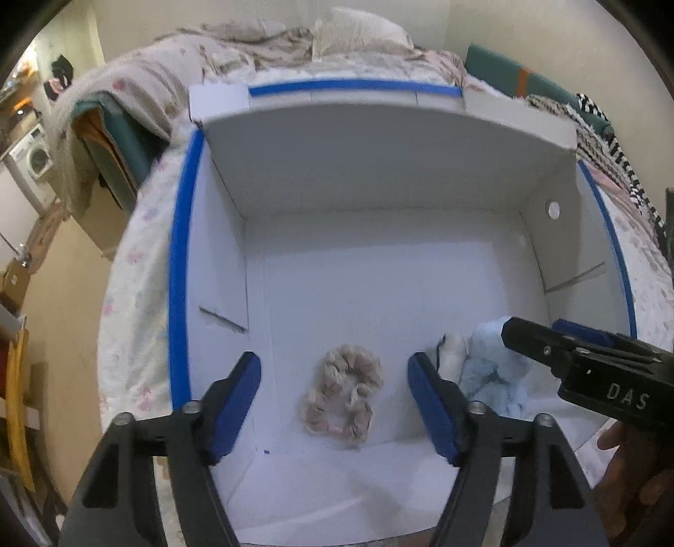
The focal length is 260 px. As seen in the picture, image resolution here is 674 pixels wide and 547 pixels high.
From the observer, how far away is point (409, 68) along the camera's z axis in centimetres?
69.3

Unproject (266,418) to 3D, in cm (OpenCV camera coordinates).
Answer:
(-5.5, 10.8, 18.8)

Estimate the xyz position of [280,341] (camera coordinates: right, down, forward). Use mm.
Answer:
(-45, 46, 209)

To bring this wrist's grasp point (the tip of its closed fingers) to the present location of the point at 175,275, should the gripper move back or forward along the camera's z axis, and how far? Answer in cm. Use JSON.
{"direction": "back", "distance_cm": 3.0}

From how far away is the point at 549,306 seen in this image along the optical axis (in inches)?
8.75

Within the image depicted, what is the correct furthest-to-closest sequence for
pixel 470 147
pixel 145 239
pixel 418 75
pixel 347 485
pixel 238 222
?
pixel 418 75
pixel 145 239
pixel 238 222
pixel 470 147
pixel 347 485

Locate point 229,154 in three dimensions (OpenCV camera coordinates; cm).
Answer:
(-7.2, -9.1, 15.1)

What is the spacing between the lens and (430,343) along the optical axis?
0.692ft

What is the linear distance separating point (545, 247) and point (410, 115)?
0.224 meters

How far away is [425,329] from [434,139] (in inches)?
6.14

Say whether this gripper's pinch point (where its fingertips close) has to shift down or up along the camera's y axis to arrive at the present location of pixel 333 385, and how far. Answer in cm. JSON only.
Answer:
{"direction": "down", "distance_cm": 3.8}

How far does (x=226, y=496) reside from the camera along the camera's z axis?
3.90 inches

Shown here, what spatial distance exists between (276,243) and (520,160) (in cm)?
24.3

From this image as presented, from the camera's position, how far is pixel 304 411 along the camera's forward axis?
0.188 metres

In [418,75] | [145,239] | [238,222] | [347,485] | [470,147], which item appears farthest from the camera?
[418,75]

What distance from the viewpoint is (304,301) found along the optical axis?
0.219 meters

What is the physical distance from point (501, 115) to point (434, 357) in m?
0.332

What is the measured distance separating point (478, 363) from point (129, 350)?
1.053 feet

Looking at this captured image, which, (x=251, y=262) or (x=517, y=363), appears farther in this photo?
(x=251, y=262)

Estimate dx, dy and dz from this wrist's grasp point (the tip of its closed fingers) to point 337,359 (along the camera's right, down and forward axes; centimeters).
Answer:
(0.3, 2.2, 6.6)

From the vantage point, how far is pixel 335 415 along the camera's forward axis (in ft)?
0.608

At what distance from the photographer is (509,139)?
149mm

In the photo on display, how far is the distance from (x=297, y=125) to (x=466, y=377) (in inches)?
8.22

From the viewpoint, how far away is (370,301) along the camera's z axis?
0.220 metres

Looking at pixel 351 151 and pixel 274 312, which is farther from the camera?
pixel 274 312

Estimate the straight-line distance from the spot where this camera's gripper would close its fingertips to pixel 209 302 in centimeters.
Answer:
7.4

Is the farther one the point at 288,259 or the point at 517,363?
the point at 288,259
